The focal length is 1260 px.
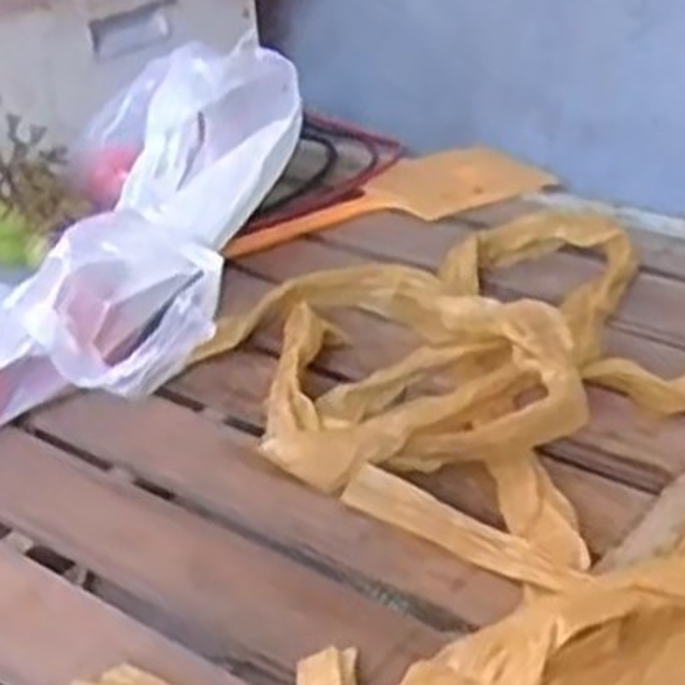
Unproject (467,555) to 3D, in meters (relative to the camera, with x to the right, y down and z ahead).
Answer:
(0.062, 0.104, 0.627)

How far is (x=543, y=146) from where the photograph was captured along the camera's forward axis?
1055 mm

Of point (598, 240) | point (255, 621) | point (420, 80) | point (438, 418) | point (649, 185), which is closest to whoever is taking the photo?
point (255, 621)

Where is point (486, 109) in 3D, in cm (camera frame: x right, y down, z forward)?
(12.8, -20.7, 110.1)

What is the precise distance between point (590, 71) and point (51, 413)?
0.505 m

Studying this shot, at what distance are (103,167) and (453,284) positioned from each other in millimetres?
294

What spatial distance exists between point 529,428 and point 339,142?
502 mm

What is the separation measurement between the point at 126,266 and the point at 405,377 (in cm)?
17.5

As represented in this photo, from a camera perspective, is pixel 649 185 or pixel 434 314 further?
pixel 649 185

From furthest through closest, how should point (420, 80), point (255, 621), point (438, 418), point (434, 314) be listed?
point (420, 80) > point (434, 314) > point (438, 418) > point (255, 621)

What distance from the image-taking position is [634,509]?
65.0 cm

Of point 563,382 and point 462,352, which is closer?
point 563,382

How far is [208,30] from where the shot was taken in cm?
110.4

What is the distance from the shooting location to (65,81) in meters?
1.010

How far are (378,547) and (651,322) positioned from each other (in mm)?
297

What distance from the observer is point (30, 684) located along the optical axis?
1.904ft

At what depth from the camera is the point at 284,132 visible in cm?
78.6

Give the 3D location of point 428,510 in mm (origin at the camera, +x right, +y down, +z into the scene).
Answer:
(45, 88, 666)

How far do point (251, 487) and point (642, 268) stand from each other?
1.119 ft

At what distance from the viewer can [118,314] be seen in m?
0.733

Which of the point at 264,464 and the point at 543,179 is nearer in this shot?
the point at 264,464

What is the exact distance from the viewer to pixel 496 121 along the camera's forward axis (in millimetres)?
1091

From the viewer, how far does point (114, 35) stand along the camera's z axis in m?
1.036
